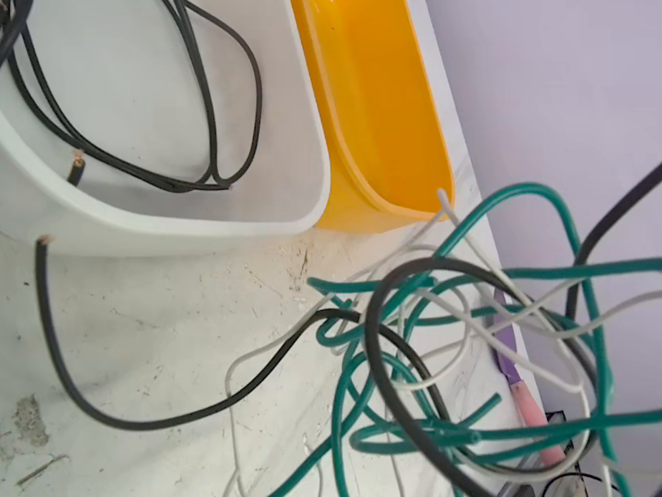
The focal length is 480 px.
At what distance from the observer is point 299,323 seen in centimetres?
30.1

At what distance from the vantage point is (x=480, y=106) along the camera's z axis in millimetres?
741

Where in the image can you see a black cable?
(250, 101)

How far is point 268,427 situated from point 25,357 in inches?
4.82

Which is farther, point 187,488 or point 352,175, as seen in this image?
point 352,175

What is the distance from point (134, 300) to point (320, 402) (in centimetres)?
12.9

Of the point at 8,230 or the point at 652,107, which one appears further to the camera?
the point at 652,107

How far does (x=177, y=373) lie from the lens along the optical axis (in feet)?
0.75

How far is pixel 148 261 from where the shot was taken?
0.24 metres

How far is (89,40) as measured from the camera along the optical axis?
24.9 cm

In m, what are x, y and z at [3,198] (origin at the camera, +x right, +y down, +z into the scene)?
(-0.105, -0.014, 0.162)

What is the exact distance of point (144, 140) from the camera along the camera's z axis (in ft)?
0.84

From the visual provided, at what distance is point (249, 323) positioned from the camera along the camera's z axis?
0.27 m

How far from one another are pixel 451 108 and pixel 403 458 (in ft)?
1.54

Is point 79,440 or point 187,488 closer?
point 79,440

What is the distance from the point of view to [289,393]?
27.8 cm

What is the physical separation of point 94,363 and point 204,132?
140mm

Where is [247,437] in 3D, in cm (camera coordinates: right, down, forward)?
(-4.4, 9.3, 24.6)

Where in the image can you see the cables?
(639, 267)
